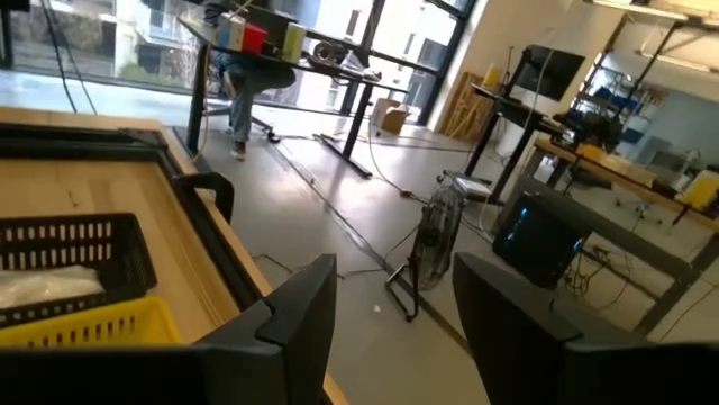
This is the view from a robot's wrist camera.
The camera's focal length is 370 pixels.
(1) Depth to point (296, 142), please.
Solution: Approximately 132.5 inches
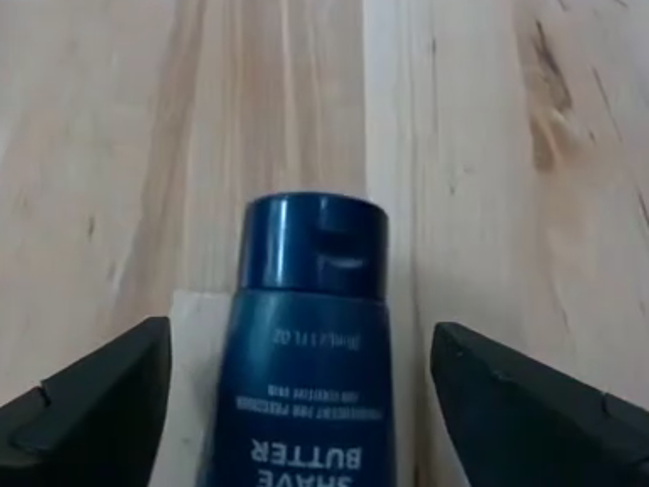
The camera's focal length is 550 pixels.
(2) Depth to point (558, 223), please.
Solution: Approximately 5.6 inches
